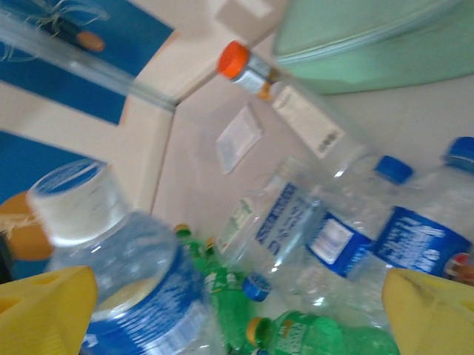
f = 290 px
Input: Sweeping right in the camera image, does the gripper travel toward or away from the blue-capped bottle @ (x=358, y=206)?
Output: toward
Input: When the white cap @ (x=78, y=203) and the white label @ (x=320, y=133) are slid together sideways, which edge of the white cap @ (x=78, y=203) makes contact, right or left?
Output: right
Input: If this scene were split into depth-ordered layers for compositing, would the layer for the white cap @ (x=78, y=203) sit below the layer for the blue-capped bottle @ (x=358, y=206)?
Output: no
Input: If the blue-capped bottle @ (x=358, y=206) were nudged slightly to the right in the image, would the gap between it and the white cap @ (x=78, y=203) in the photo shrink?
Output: no
